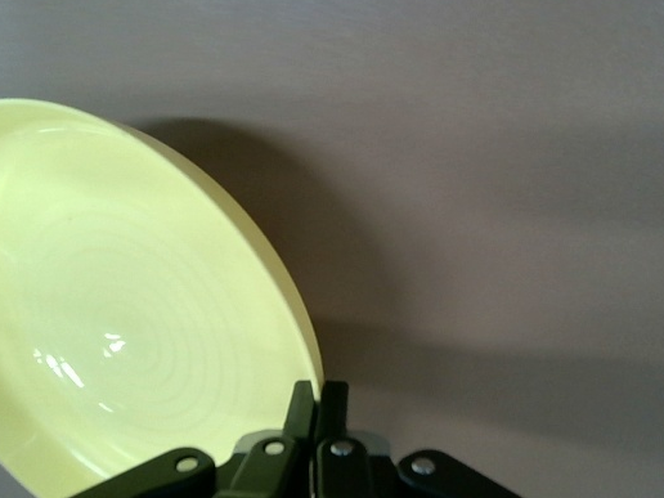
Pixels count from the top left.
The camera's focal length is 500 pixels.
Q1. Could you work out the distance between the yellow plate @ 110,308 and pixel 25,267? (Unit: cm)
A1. 4.0

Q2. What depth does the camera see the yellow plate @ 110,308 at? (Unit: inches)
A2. 7.8

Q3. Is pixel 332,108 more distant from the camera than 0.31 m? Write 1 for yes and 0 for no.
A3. 0

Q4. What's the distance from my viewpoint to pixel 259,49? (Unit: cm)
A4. 16.9

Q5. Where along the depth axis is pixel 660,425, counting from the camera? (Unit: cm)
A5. 17.2

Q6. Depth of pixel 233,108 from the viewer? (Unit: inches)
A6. 7.0

